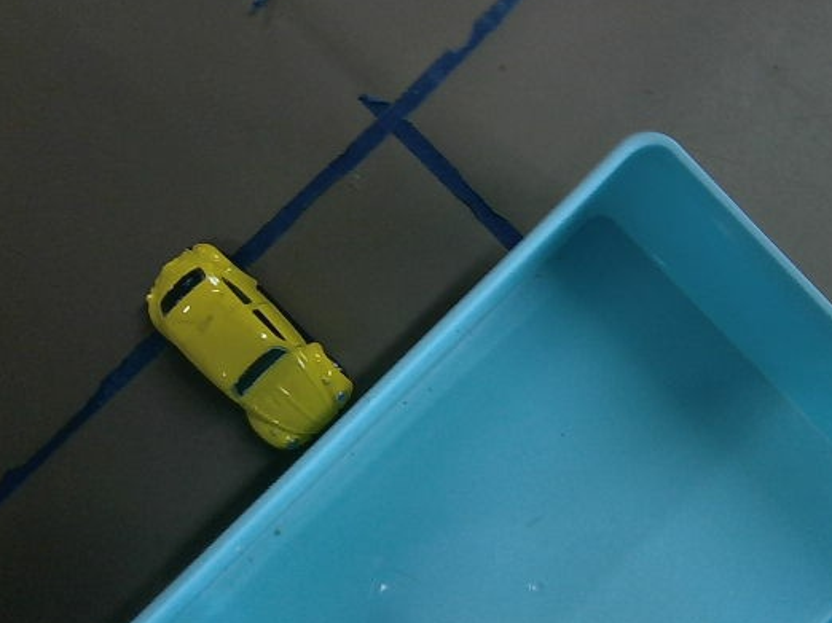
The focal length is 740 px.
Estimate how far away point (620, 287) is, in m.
0.352
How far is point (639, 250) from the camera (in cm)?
35.2
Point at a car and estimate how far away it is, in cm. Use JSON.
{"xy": [208, 306], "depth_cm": 31.6}
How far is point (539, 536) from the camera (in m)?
0.349
